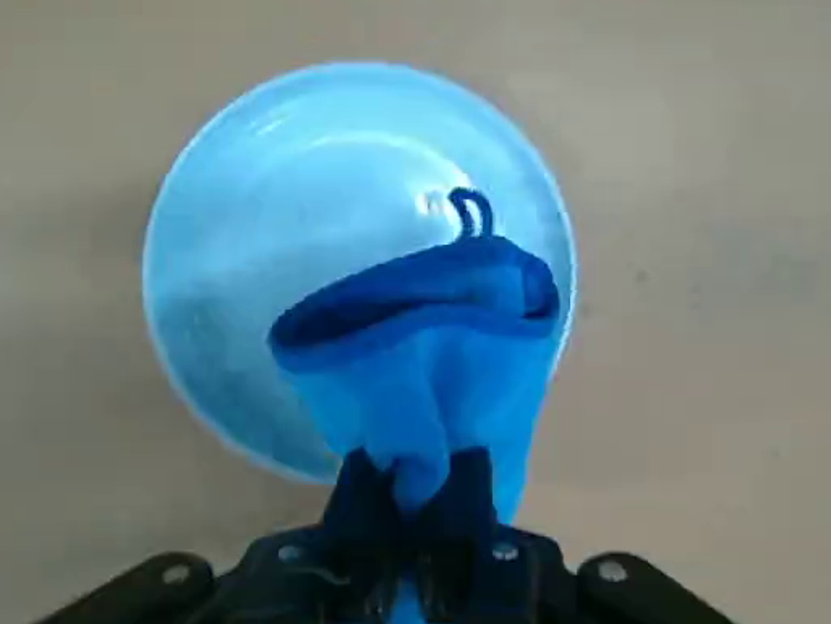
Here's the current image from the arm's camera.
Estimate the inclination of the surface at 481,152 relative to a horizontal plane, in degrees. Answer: 27 degrees
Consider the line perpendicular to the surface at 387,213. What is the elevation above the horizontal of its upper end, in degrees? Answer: 89 degrees
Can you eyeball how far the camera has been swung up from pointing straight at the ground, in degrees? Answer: 12 degrees
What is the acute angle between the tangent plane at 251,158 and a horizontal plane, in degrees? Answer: 28 degrees
